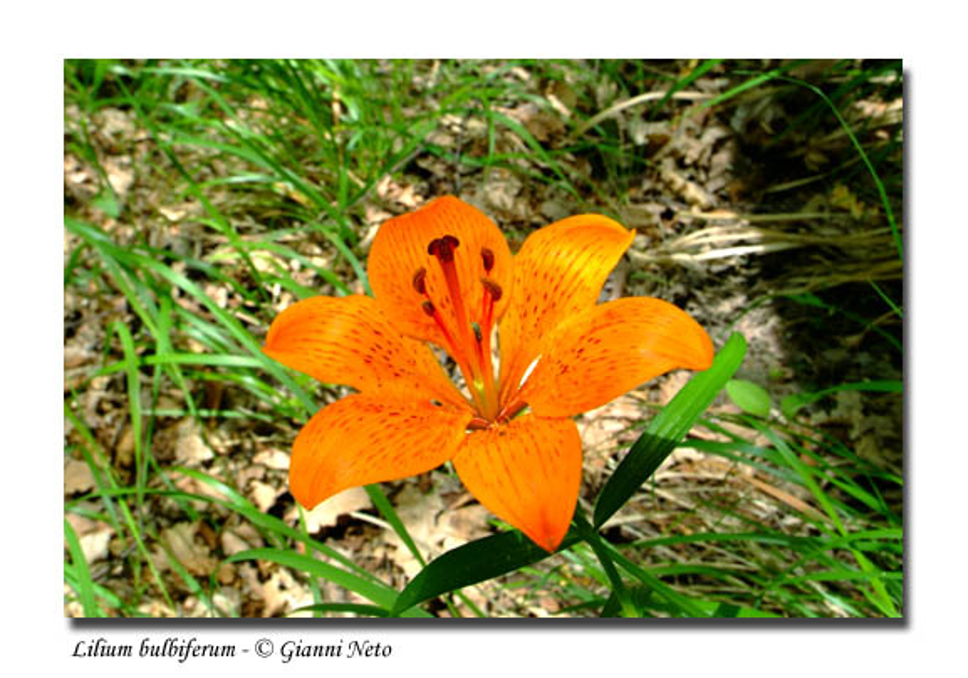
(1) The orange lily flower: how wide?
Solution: around 0.102 metres
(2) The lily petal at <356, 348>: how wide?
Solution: around 0.023 metres
